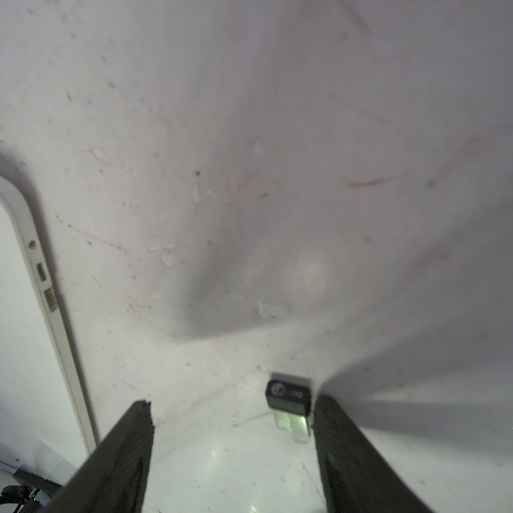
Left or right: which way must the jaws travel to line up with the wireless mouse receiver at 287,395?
right
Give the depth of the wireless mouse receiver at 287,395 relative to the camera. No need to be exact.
about 96 millimeters
